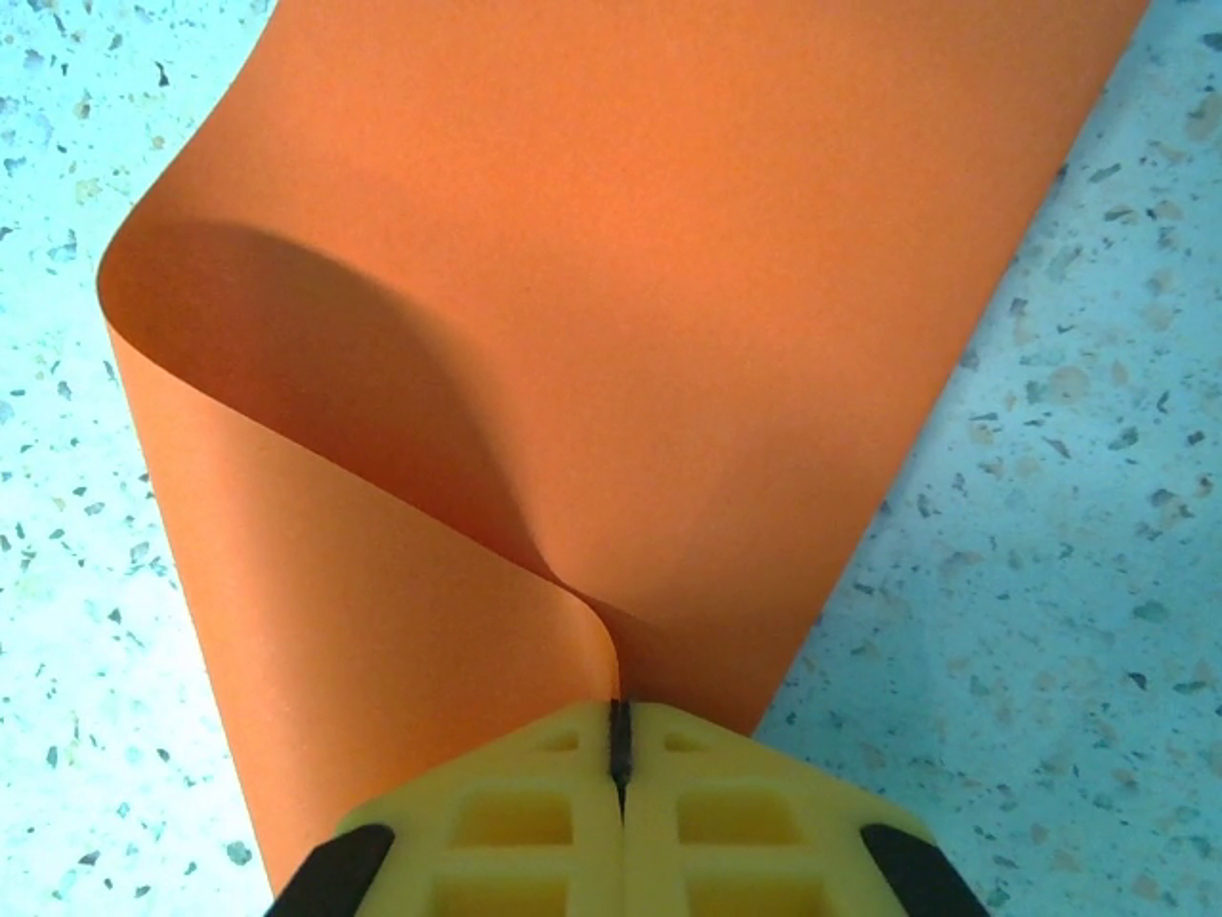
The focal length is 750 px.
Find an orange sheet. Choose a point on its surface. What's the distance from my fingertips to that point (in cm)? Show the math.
Where the fingertips would meet: at (624, 744), depth ≈ 9.3 cm
Orange sheet: at (524, 316), depth ≈ 9.4 cm
Ahead = object depth - fingertip depth = 9.4 - 9.3 = 0.1 cm
Right of the fingertips ≈ -1.3 cm
Down from the fingertips ≈ -5.4 cm
Straight-line distance = √(ahead² + right² + down²) = √(0.1² + (-1.3)² + (-5.4)²) = 5.6 cm
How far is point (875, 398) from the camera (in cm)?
8.9
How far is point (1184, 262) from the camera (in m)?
0.086
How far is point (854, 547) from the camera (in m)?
0.090
